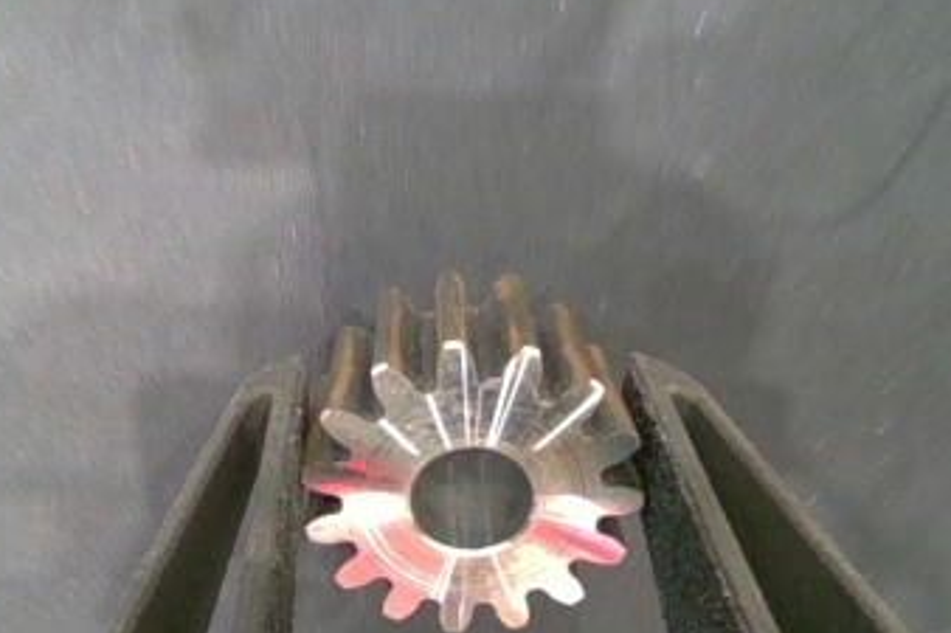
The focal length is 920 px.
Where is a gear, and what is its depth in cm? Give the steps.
Pixel: (474, 496)
Opposite edges: (460, 279), (478, 602)
Apparent span = sqrt((478 - 460)^2 + (602 - 279)^2) = 324 px
True span ≈ 4.2 cm
Depth = focal length * true span / apparent span = 920 * 4.2 / 324 = 11.9 cm
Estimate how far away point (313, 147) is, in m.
0.14
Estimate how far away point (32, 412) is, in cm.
15.7
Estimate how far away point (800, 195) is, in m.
0.14
